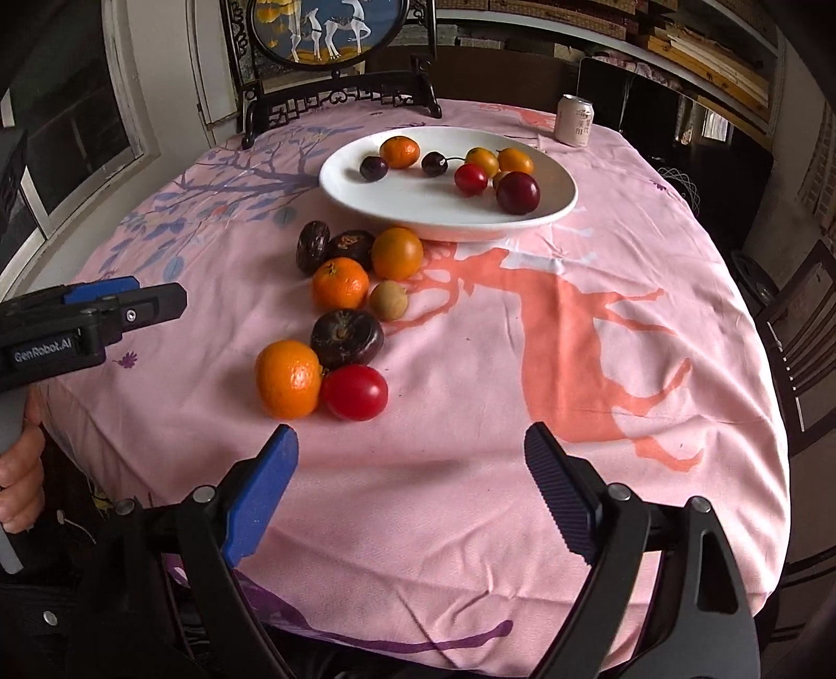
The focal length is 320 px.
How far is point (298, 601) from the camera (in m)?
0.10
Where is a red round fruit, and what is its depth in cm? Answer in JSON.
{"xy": [355, 392], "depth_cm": 15.2}
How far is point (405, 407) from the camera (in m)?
0.17
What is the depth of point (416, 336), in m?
0.20
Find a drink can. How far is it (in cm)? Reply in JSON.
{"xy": [573, 123], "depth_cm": 39.6}
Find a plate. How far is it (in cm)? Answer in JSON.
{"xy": [431, 206], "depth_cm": 27.9}
